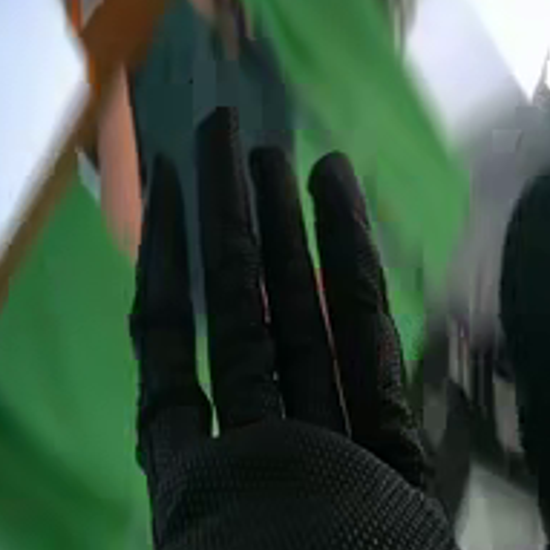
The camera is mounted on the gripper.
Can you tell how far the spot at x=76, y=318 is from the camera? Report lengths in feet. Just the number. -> 4.1
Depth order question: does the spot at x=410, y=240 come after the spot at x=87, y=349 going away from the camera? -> Yes
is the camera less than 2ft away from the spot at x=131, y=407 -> No
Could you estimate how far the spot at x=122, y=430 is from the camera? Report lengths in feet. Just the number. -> 4.2
